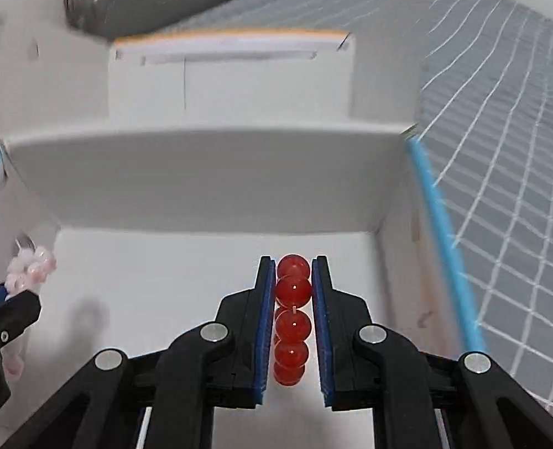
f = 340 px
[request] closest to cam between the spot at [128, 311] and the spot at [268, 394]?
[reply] The spot at [268, 394].
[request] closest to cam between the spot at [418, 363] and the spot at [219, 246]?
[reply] The spot at [418, 363].
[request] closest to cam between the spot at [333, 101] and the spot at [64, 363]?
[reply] The spot at [64, 363].
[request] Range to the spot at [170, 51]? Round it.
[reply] Around 40 cm.
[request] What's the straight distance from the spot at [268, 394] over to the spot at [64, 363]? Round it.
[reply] Around 18 cm.
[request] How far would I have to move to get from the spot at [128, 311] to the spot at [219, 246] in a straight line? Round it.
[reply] Around 10 cm.
